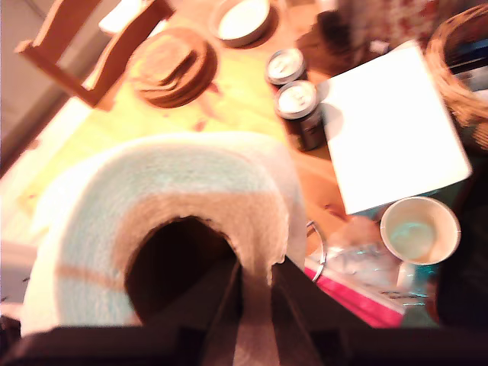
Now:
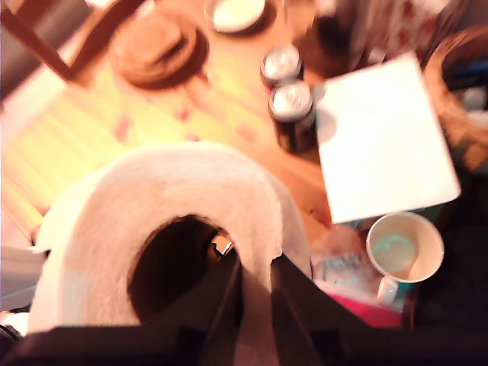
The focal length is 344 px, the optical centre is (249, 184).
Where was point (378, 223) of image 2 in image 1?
[391, 209]
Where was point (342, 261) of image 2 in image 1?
[361, 252]
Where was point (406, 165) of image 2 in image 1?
[415, 150]
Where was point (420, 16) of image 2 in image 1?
[419, 2]
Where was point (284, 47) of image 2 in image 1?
[287, 49]
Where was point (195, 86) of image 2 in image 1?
[208, 97]
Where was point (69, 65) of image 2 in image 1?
[89, 88]
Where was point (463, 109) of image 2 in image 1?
[469, 89]
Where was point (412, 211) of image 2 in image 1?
[424, 195]
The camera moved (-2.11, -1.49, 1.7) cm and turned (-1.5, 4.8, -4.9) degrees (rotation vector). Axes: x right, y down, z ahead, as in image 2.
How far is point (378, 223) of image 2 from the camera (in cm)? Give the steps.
In image 1: (391, 209)
Lens distortion: small
With the camera's turn undone = (391, 209) rotated by (1.5, -4.8, 4.9) degrees = (356, 210)
Parallax in x = 356 − 378 = -22 px
Pixels from centre = 356 − 249 = 107 px
Depth = (focal length × move right − pixels from centre × move ahead) ÷ parallax = (344 × (-2.11) − 107 × 1.7) ÷ (-22) = (-725.84 − 181.9) ÷ (-22) = -907.74 ÷ (-22) = 41.3 cm
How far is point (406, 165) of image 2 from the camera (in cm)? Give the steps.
In image 1: (415, 150)
Lens distortion: small
With the camera's turn undone = (415, 150) rotated by (1.5, -4.8, 4.9) degrees = (384, 155)
Parallax in x = 384 − 406 = -22 px
Pixels from centre = 384 − 249 = 135 px
Depth = (focal length × move right − pixels from centre × move ahead) ÷ parallax = (344 × (-2.11) − 135 × 1.7) ÷ (-22) = (-725.84 − 229.5) ÷ (-22) = -955.34 ÷ (-22) = 43.4 cm
